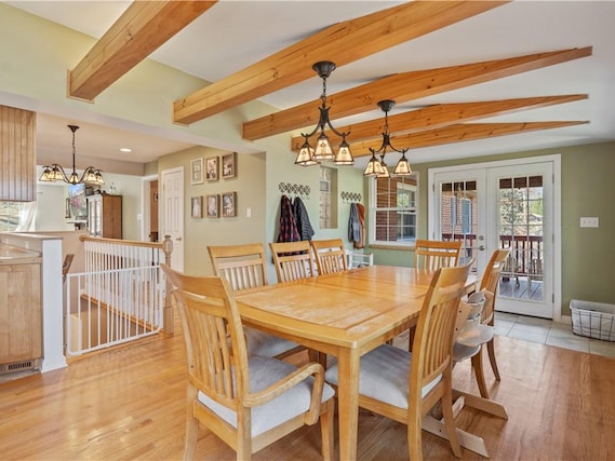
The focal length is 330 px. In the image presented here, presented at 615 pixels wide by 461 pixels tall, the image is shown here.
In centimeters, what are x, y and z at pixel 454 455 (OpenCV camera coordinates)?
(74, 113, 165)

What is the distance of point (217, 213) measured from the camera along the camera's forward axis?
14.9ft

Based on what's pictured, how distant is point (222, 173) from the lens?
453 centimetres

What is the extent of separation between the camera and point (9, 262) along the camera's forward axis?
2450mm

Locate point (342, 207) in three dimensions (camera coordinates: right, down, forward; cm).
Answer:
(55, -36, 525)

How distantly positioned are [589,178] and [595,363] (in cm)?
220

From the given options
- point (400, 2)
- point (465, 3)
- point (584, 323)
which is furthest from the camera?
point (584, 323)

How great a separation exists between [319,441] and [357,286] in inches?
36.6

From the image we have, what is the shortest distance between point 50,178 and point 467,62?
16.2 feet

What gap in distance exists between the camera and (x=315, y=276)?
2636 mm

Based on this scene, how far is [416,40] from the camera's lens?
205 centimetres

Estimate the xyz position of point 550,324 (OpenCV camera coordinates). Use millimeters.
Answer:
(2889, 1118, 3912)

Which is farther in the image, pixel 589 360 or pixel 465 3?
pixel 589 360

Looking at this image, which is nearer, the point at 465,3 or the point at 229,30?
the point at 465,3

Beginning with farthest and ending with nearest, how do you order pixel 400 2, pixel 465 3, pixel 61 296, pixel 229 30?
pixel 61 296, pixel 229 30, pixel 400 2, pixel 465 3

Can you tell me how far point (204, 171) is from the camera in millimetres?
4864

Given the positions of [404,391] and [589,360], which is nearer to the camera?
[404,391]

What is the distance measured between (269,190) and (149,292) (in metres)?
1.71

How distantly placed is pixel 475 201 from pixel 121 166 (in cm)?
607

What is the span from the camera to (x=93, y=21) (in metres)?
2.22

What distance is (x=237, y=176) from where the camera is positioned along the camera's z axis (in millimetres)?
4301

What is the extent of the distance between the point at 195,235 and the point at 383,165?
337 cm

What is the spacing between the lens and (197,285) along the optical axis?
1.18 metres
